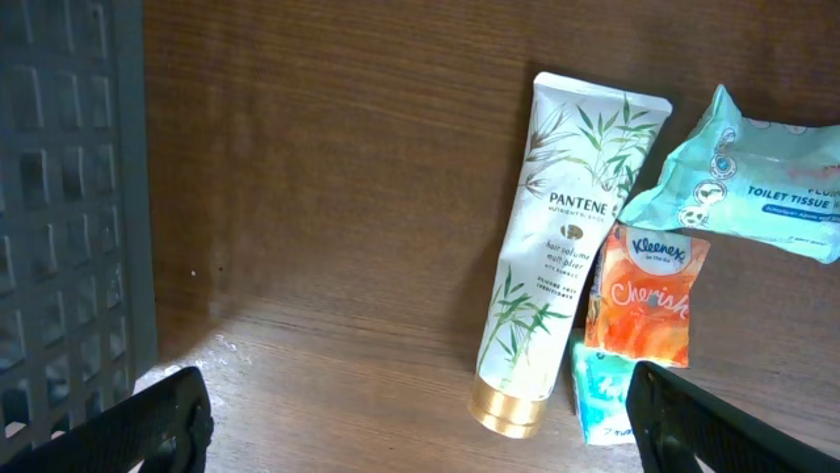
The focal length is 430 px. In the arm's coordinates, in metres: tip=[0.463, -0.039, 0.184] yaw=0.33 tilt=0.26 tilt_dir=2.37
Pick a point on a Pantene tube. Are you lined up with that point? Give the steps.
Pantene tube: at (596, 122)
Where the gripper would land: (454, 225)
Gap right in the picture: about 0.077 m
Gap up in the picture: about 0.065 m
Picture right, in the arm's axes = (cos(yaw), sin(yaw)) = (cos(0.33), sin(0.33)) = (0.946, 0.324)
Picture up, in the arm's axes = (-sin(yaw), cos(yaw)) = (-0.324, 0.946)
Move = gap right * picture right + gap up * picture up = 0.077 * (0.946, 0.324) + 0.065 * (-0.324, 0.946) = (0.052, 0.086) m
Target = tip + move = (0.463, -0.039) + (0.052, 0.086) = (0.515, 0.047) m
Distance to move = sqrt(0.052^2 + 0.086^2) = 0.100 m
Lined up (within 0.02 m)? 0.100 >= 0.02, so no
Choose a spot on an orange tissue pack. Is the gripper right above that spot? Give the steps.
Orange tissue pack: at (649, 260)
Where the gripper would land: (454, 225)
Gap right in the picture: about 0.112 m
Gap up in the picture: about -0.010 m
Picture right, in the arm's axes = (cos(yaw), sin(yaw)) = (cos(0.33), sin(0.33)) = (0.946, 0.324)
Picture up, in the arm's axes = (-sin(yaw), cos(yaw)) = (-0.324, 0.946)
Move = gap right * picture right + gap up * picture up = 0.112 * (0.946, 0.324) + (-0.010) * (-0.324, 0.946) = (0.109, 0.027) m
Target = tip + move = (0.463, -0.039) + (0.109, 0.027) = (0.572, -0.012) m
Distance to move = sqrt(0.109^2 + 0.027^2) = 0.112 m
Lined up (within 0.02 m)? 0.112 >= 0.02, so no
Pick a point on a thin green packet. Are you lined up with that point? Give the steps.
Thin green packet: at (748, 185)
Where the gripper would land: (454, 225)
Gap right in the picture: about 0.148 m
Gap up in the picture: about 0.035 m
Picture right, in the arm's axes = (cos(yaw), sin(yaw)) = (cos(0.33), sin(0.33)) = (0.946, 0.324)
Picture up, in the arm's axes = (-sin(yaw), cos(yaw)) = (-0.324, 0.946)
Move = gap right * picture right + gap up * picture up = 0.148 * (0.946, 0.324) + 0.035 * (-0.324, 0.946) = (0.129, 0.081) m
Target = tip + move = (0.463, -0.039) + (0.129, 0.081) = (0.592, 0.042) m
Distance to move = sqrt(0.129^2 + 0.081^2) = 0.152 m
Lined up (within 0.02 m)? 0.152 >= 0.02, so no
